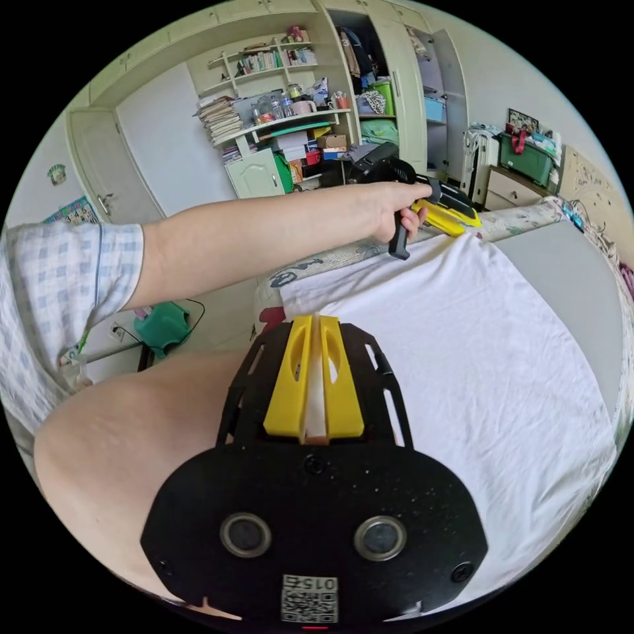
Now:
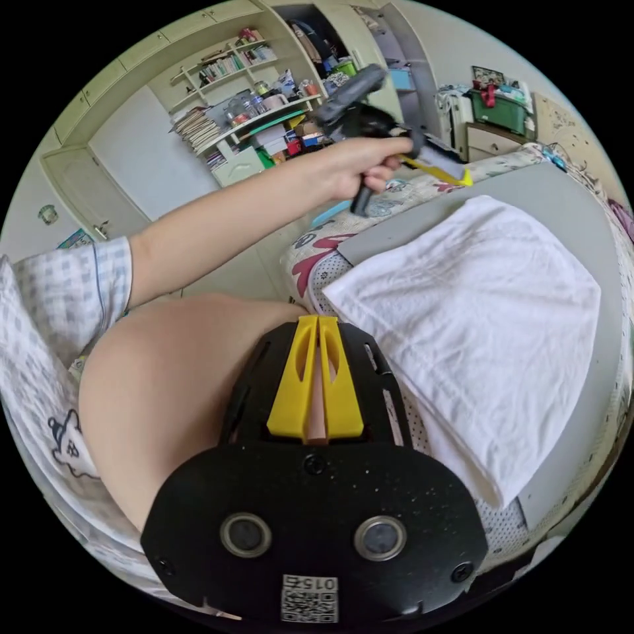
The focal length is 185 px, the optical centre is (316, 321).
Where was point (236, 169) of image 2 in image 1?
[250, 168]
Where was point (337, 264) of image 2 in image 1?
hidden
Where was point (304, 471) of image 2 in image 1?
on the gripper
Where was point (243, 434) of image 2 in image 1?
on the gripper
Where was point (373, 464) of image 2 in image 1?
on the gripper
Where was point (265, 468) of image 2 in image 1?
on the gripper
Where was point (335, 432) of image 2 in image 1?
on the gripper
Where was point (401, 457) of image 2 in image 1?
on the gripper
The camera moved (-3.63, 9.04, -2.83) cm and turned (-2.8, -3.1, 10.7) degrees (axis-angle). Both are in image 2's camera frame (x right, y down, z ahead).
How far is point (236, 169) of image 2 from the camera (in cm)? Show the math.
Same point in image 1: (250, 168)
Lens distortion: too large to triangulate
Depth by eye ≈ 120.2 cm
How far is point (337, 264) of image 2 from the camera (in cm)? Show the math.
Same point in image 1: hidden, so can't triangulate
Depth by eye ≈ 23.6 cm
